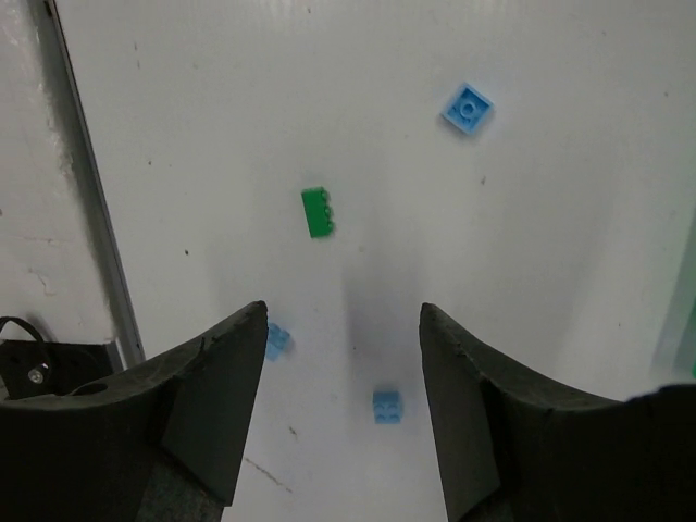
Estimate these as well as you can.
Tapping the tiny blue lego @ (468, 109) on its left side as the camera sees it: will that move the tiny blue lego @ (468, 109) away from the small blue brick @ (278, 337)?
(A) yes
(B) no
(A) yes

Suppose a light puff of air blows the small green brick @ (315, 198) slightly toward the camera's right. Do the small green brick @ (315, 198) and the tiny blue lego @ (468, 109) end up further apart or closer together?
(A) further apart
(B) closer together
(B) closer together

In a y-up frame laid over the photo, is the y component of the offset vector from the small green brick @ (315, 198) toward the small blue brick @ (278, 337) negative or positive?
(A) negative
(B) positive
(A) negative

